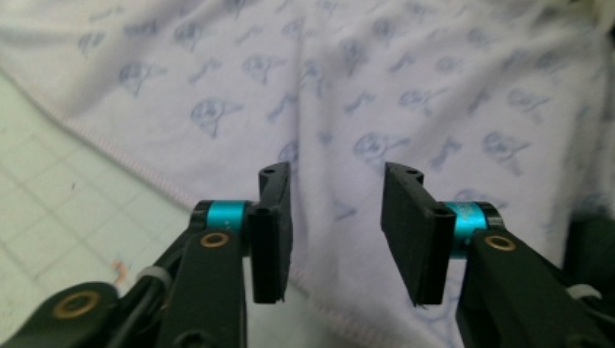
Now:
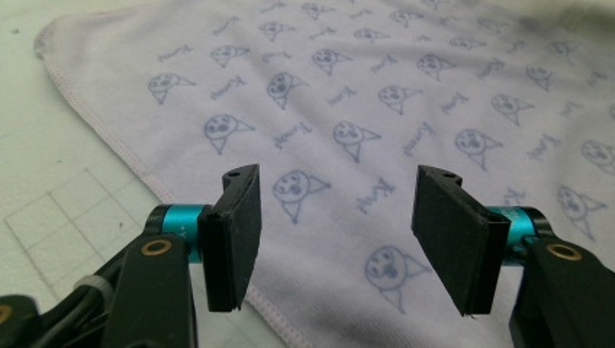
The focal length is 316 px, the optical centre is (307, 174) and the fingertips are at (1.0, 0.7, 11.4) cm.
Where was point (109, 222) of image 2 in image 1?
[61, 184]
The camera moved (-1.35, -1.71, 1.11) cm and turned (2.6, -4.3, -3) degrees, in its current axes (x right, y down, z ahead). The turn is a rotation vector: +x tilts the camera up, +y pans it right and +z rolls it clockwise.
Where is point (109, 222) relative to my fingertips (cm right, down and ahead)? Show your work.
In image 1: (61, 184)
Lens distortion: small
With the camera's turn undone = (61, 184) rotated by (-2.6, 4.3, 3) degrees = (96, 186)
Disparity in y = 186 - 222 = -36 px
Pixels from centre = 186 - 174 = 12 px
Depth = (focal length × move down - pixels from centre × move ahead) / disparity = (316 × (-1.71) - 12 × 1.11) / (-36) = (-540.36 - 13.32) / (-36) = -553.68 / (-36) = 15.4 cm
Right of the camera ≈ -9.8 cm
Down from the camera ≈ 2.4 cm
From the fingertips = (right, down, depth) - fingertips = (-9.8, 2.4, 15.4) - (1.0, 0.7, 11.4) = (-10.8, 1.7, 4.0) cm
Between the fingers? no
